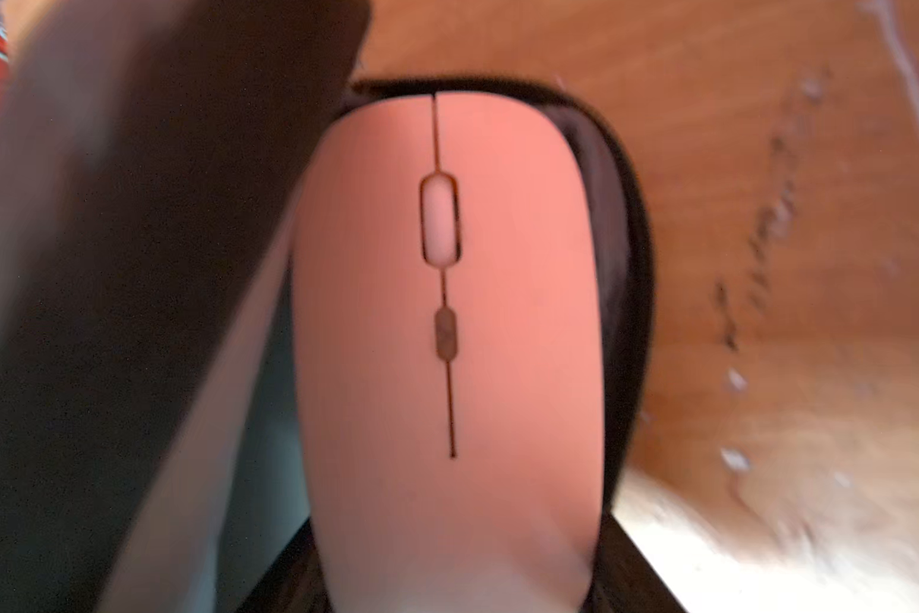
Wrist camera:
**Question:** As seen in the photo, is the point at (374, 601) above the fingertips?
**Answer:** No.

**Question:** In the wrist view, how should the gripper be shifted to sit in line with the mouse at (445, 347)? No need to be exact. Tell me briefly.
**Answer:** 0 centimetres to the left and 5 centimetres up.

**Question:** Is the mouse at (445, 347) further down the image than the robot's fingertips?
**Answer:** No.

